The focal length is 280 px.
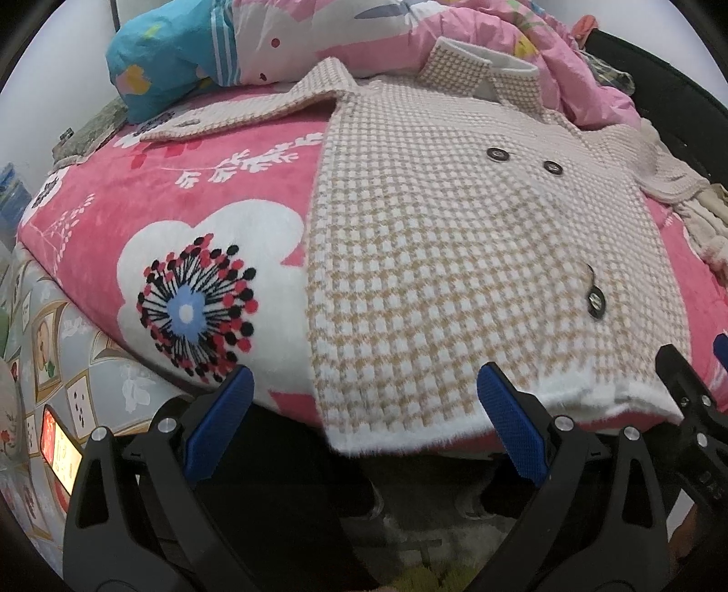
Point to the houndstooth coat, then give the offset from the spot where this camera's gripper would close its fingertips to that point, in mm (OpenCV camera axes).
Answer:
(436, 254), offset (52, -61, 66)

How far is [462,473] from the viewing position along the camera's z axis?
553 millimetres

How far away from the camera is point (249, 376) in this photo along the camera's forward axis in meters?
0.105

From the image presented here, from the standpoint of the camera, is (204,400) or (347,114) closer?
(204,400)

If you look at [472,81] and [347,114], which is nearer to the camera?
[347,114]

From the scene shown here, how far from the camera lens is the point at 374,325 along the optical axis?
178 mm

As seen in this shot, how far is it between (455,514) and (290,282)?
2.245ft

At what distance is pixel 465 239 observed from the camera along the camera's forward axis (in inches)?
8.07

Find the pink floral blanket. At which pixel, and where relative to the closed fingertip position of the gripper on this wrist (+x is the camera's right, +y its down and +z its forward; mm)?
(191,181), offset (-205, -164, 137)

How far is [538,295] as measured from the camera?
17.4cm

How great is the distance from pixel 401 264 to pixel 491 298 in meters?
0.068

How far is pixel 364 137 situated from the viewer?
0.277 m

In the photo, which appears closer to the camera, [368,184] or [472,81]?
[368,184]

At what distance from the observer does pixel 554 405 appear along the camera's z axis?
0.444ft

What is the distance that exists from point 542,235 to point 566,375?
0.110 m

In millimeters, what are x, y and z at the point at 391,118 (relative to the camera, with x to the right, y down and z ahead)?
(34, -222, 310)

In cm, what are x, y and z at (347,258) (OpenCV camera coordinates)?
(-1.2, -2.3, 19.6)

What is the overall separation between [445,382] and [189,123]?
0.533 meters

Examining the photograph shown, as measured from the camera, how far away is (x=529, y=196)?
209mm
